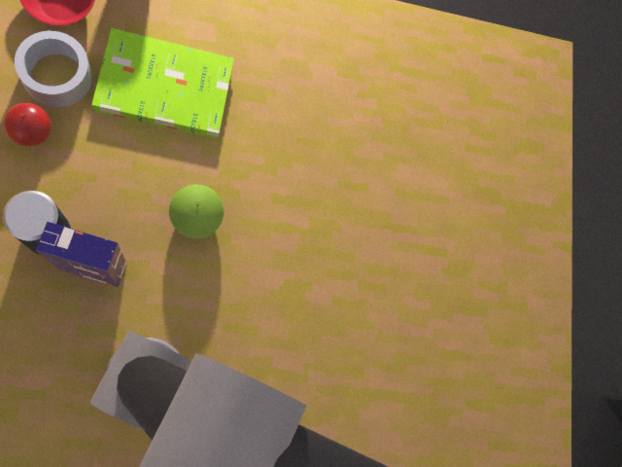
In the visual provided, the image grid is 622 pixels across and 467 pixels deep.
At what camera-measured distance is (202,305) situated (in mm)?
917

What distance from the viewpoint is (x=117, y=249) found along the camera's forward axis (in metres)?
0.762

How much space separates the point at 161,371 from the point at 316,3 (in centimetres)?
75.1

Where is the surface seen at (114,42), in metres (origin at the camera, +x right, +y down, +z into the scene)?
(-0.308, -0.299, 0.946)

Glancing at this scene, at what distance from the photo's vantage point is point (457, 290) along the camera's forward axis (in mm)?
1015

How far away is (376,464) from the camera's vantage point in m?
0.440

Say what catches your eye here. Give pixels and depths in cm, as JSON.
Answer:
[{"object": "box", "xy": [82, 254], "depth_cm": 73.5}]

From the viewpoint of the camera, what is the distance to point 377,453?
93.0 centimetres

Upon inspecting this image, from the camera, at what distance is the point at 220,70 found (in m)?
0.976

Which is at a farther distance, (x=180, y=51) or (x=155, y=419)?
(x=180, y=51)

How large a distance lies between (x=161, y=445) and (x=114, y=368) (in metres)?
0.356

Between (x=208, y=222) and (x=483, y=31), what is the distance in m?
0.649

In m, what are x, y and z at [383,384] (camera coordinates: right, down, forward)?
(0.114, 0.239, 0.954)

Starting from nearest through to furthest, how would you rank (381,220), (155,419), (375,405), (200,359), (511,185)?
(200,359) < (155,419) < (375,405) < (381,220) < (511,185)

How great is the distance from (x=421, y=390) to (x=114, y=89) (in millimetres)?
674

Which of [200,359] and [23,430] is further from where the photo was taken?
[23,430]

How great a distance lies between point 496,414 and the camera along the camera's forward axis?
986 mm

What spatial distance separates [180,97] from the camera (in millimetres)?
952
